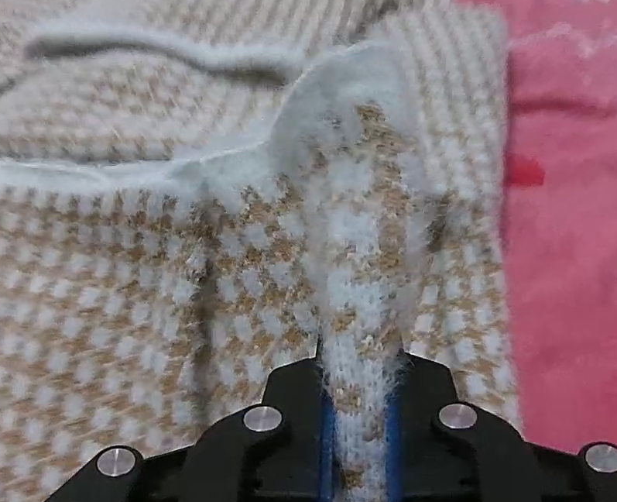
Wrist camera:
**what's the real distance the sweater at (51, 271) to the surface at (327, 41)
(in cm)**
They're about 19.4 centimetres apart.

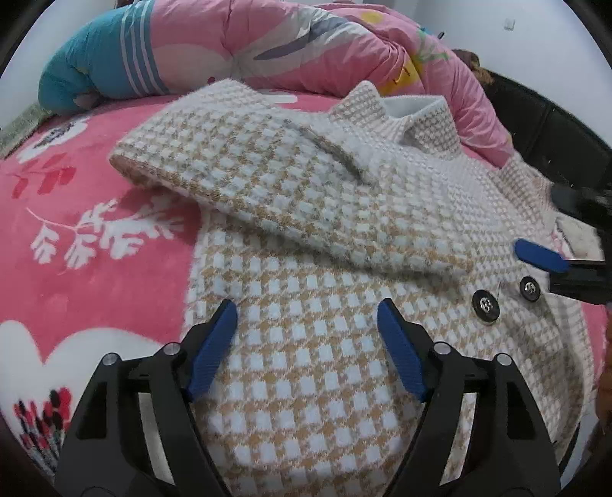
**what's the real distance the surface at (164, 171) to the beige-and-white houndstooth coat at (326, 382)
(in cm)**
They're about 14.3 centimetres apart.

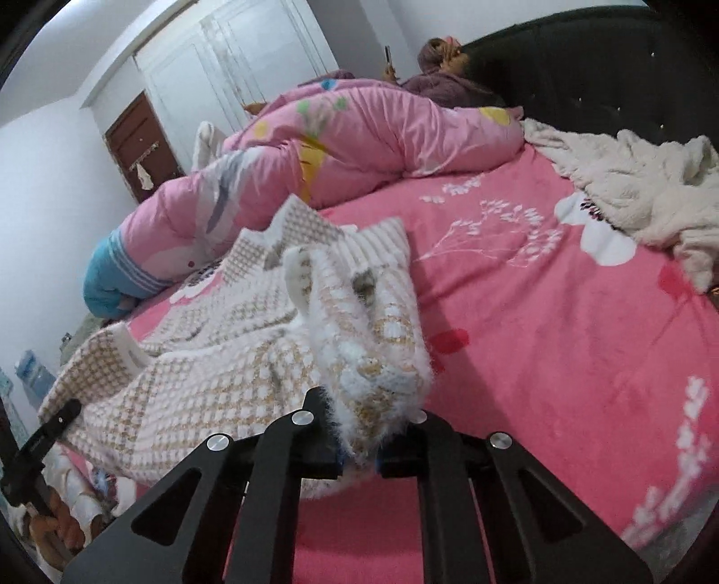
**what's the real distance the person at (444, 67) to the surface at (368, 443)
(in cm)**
They're about 125.8 centimetres apart.

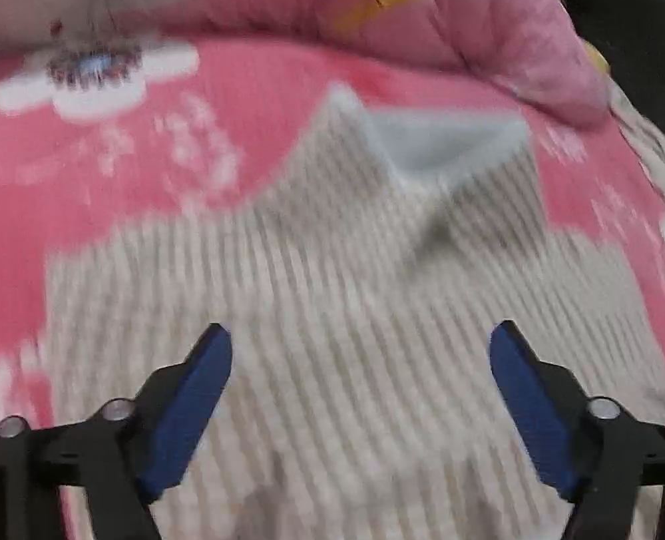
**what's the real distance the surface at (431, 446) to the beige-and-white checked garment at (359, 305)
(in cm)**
They're about 8.5 centimetres apart.

